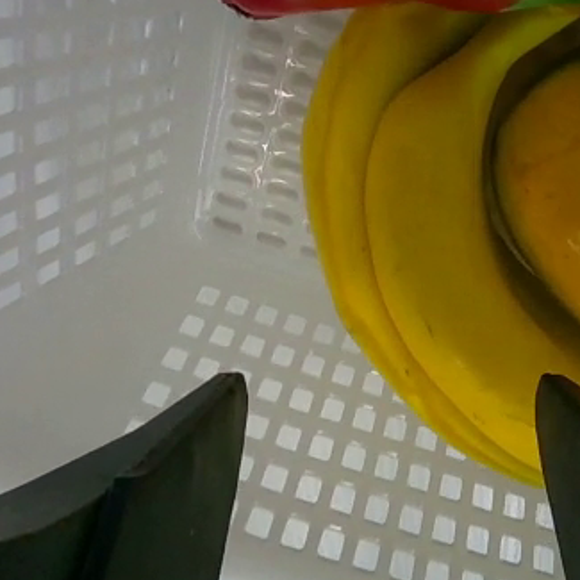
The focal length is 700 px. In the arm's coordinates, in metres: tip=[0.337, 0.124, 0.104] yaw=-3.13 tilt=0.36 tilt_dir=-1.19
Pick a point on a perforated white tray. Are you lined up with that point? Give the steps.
Perforated white tray: at (65, 234)
Spot straight below the gripper: (400, 334)
Offset right in the image ≈ -0.092 m
Offset up in the image ≈ 0.013 m
Image right, in the arm's axes = (cos(yaw), sin(yaw)) = (cos(-3.13), sin(-3.13)) = (-1.000, -0.012)
Image up, in the arm's axes = (-sin(yaw), cos(yaw)) = (0.012, -1.000)
Move = offset right · image right + offset up · image up = -0.092 · (-1.000, -0.012) + 0.013 · (0.012, -1.000) = (0.092, -0.012) m
New position = tip + move = (0.337, 0.124) + (0.092, -0.012) = (0.429, 0.112) m
Distance to move = √(0.092² + (-0.012)²) = 0.093 m
Lined up (within 0.02 m)? 0.093 ≥ 0.02, so no
